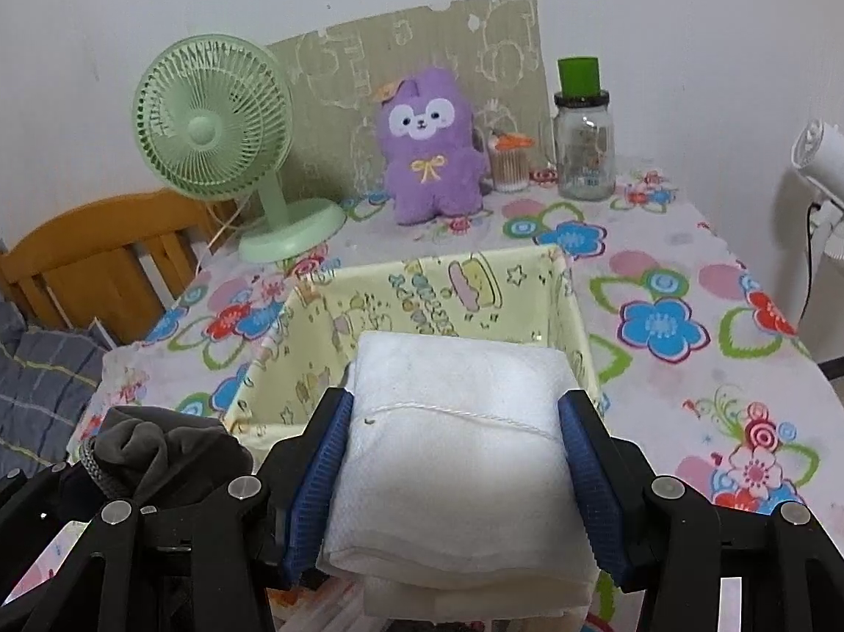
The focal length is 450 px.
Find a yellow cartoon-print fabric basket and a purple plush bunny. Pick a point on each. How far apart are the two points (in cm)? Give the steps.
Yellow cartoon-print fabric basket: pixel (497, 293), depth ≈ 33.2 cm
Purple plush bunny: pixel (436, 167), depth ≈ 58.2 cm
Difference across the image ≈ 17.0 cm
Depth difference = 58.2 − 33.2 = 25.0 cm
Straight-line distance = √(difference across the image² + depth difference²) = √(17.0² + 25.0²) = 30.2 cm
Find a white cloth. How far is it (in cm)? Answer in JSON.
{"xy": [452, 515], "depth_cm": 9.3}
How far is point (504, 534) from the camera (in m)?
0.091
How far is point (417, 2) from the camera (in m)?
0.576
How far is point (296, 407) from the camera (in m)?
0.286
